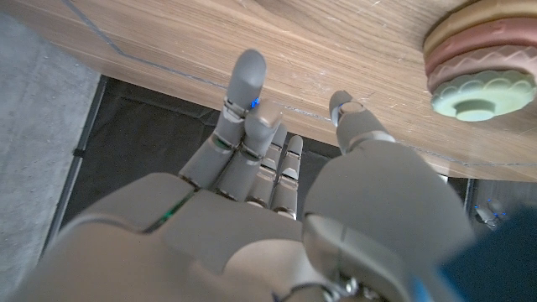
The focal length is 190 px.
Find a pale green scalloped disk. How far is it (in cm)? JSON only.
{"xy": [485, 95], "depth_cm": 15.9}
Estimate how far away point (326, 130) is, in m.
0.619
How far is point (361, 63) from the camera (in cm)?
26.7
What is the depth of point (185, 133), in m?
0.688
